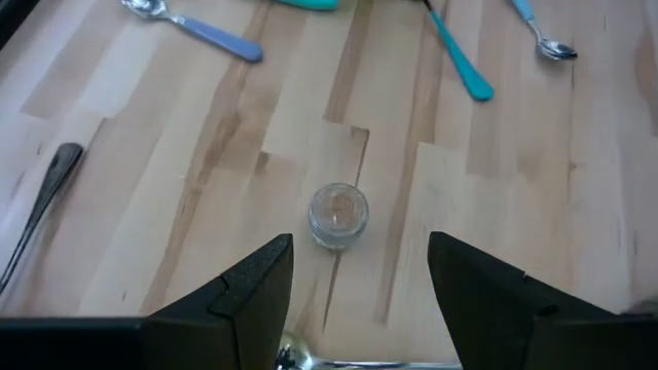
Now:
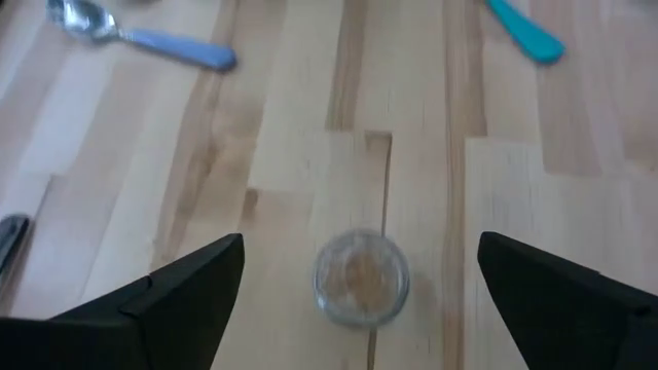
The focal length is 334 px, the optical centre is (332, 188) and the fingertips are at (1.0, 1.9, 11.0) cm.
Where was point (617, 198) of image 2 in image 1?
[507, 196]
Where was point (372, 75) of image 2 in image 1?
[362, 87]
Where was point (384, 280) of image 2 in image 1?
[355, 209]
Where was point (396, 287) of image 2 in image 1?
[361, 216]
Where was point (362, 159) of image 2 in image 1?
[346, 144]
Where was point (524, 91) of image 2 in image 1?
[463, 118]
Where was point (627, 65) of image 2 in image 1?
[530, 112]
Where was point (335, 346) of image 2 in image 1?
[312, 263]
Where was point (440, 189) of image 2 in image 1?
[396, 174]
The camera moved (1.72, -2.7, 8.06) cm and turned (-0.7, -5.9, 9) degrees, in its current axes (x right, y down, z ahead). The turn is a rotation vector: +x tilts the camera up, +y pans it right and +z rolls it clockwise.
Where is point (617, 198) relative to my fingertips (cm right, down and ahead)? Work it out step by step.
Match in image 1: (507, 196)
Lens distortion: small
With the camera's turn undone = (507, 196) rotated by (0.7, 5.9, -9) degrees = (552, 160)
Disparity in x = 552 - 617 = -65 px
Pixels from centre = 552 - 332 = 220 px
Depth = (focal length * move right - pixels from centre * move ahead) / disparity = (334 * 1.72 - 220 * 8.06) / (-65) = (574.48 - 1773.2) / (-65) = -1198.72 / (-65) = 18.4 cm
Right of the camera ≈ 15.9 cm
Down from the camera ≈ 0.6 cm
Offset = (right, down, depth) - fingertips = (15.9, 0.6, 18.4) - (1.0, 1.9, 11.0) = (14.9, -1.3, 7.4) cm
Between the fingers? no
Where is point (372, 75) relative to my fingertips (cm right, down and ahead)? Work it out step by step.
Match in image 1: (362, 87)
Lens distortion: small
With the camera's turn undone = (362, 87) rotated by (0.7, 5.9, -9) degrees = (380, 75)
Disparity in x = 380 - 372 = 8 px, too small to triangulate
Depth ≈ 22.5 cm
Right of the camera = (x - centre x) * depth / focal length = (372 - 332) * 22.5 / 334 = 2.7 cm
Down from the camera = (y - centre y) * depth / focal length = (75 - 188) * 22.5 / 334 = -7.6 cm
Offset = (right, down, depth) - fingertips = (2.7, -7.6, 22.5) - (1.0, 1.9, 11.0) = (1.7, -9.5, 11.5) cm
Between the fingers? no
